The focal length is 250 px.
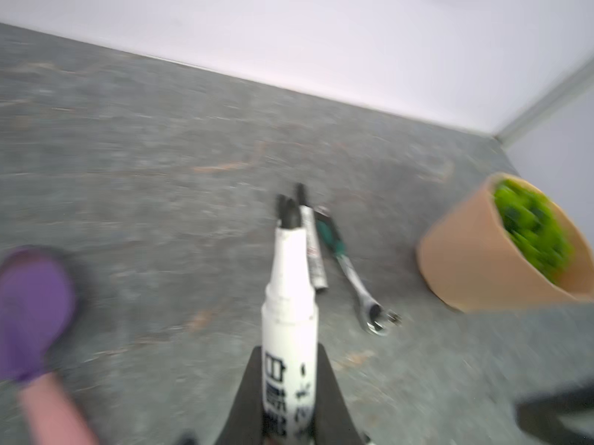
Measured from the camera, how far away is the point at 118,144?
28.2cm

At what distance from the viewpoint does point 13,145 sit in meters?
0.240

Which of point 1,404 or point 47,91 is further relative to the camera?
point 47,91

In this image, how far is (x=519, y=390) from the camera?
330 millimetres

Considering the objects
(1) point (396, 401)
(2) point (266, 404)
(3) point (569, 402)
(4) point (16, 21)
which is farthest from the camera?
(4) point (16, 21)

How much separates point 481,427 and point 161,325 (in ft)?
1.150

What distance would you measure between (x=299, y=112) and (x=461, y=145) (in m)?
0.389

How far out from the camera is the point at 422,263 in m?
0.355

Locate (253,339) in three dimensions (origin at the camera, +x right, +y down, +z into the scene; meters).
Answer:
(-0.044, 0.106, 0.243)

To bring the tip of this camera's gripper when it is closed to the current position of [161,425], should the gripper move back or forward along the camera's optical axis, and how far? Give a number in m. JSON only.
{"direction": "forward", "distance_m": 0.094}

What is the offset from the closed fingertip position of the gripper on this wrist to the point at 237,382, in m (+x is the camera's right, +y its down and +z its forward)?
(-0.048, 0.085, 0.126)

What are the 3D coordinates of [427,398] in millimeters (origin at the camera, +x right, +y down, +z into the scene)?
(138, 176, 280)

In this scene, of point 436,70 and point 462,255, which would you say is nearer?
point 462,255

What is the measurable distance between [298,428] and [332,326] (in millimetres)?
223

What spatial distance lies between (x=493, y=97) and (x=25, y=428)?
864 mm

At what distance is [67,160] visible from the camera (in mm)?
253

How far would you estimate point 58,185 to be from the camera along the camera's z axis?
239mm

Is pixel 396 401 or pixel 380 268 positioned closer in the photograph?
pixel 396 401

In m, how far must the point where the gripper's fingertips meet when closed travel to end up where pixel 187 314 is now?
0.169

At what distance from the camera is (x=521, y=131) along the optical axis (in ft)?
2.198

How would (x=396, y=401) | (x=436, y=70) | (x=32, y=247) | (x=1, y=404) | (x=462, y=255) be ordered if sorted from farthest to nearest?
(x=436, y=70) → (x=462, y=255) → (x=396, y=401) → (x=32, y=247) → (x=1, y=404)

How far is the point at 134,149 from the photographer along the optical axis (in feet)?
0.943

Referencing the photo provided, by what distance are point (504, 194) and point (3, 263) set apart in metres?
0.478

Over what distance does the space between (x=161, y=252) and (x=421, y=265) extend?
0.327 meters

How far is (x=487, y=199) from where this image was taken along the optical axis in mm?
273

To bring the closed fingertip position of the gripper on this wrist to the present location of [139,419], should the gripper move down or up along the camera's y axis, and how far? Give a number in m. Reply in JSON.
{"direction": "down", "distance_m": 0.093}

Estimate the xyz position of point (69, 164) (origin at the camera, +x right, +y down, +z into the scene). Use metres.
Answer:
(-0.245, -0.058, 0.251)
